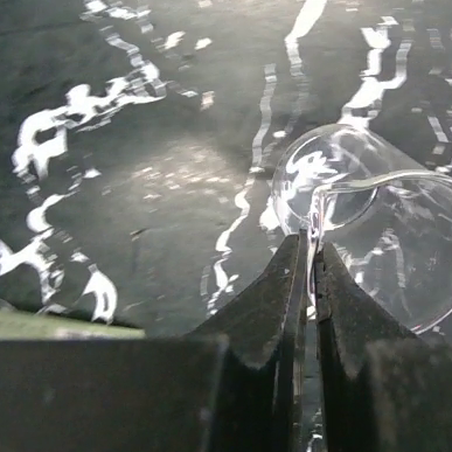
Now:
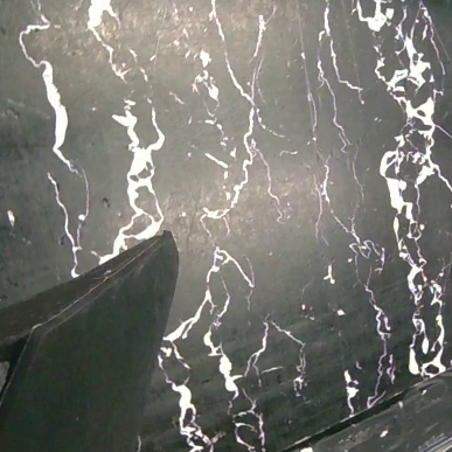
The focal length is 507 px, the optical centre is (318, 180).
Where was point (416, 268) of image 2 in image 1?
out of view
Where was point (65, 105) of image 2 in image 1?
out of view
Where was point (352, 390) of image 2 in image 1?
hidden
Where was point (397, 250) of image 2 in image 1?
out of view
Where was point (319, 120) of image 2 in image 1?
out of view
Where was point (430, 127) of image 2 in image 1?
out of view
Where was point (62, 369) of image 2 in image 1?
on the gripper
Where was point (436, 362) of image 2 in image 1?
out of view
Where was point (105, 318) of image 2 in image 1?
on the gripper
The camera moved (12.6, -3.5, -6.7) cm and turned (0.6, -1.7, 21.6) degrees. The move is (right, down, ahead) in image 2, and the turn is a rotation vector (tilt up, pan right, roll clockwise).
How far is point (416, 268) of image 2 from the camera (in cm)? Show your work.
Same point in image 1: out of view, so can't triangulate
Depth: about 43.0 cm
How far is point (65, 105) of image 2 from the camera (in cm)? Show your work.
Same point in image 1: out of view, so can't triangulate
Depth: about 29.1 cm
